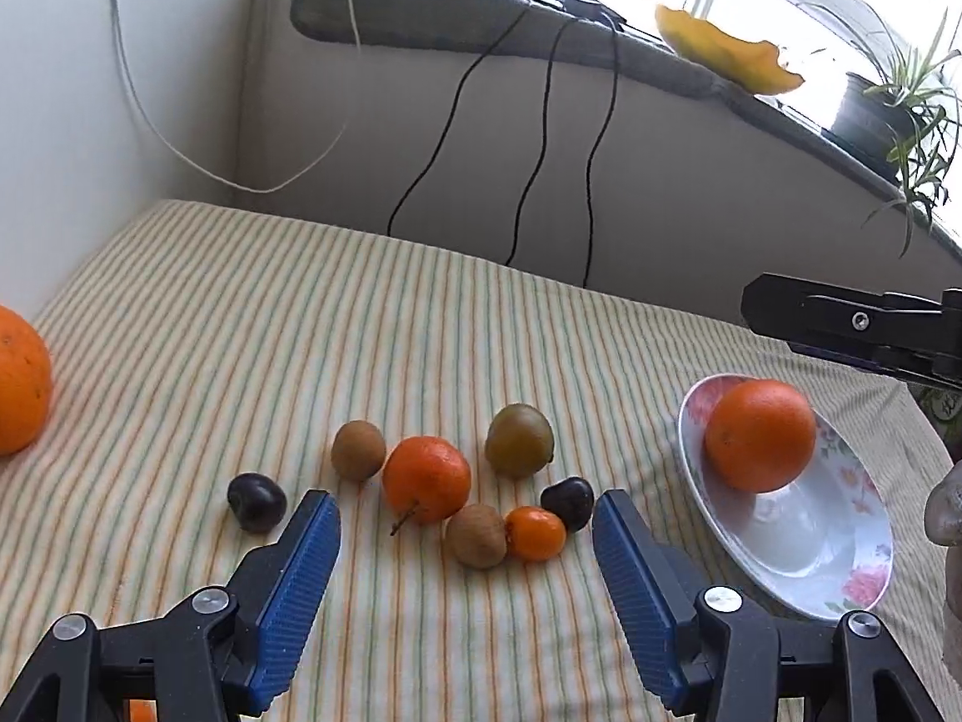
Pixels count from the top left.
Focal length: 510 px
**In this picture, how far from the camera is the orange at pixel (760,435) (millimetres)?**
Its depth is about 235 millimetres.

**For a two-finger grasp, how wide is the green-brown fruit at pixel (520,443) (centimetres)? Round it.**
3 centimetres wide.

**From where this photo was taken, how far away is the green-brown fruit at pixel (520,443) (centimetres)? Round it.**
About 24 centimetres from the camera.

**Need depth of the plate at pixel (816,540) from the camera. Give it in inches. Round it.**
About 10 inches from the camera.

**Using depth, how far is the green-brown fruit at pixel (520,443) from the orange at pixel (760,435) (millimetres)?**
130 millimetres or so.

